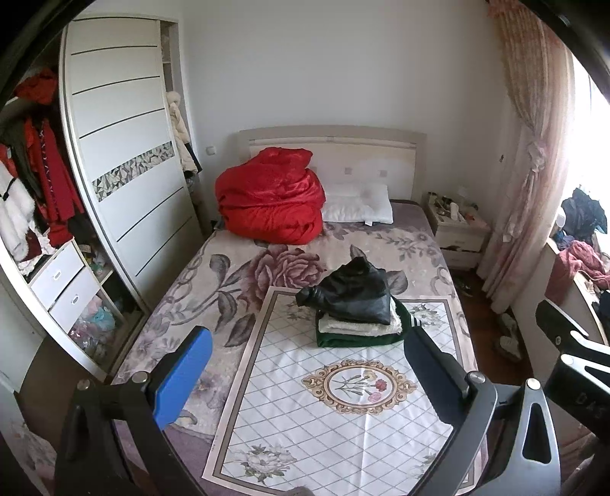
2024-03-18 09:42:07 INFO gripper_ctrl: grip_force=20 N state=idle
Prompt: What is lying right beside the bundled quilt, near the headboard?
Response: A white pillow

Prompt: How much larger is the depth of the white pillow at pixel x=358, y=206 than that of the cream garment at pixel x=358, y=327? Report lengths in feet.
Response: 2.5

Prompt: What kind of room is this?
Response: A bedroom

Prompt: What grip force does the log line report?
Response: The log line reports a grip force of 20 N.

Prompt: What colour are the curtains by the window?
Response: The curtains are pink.

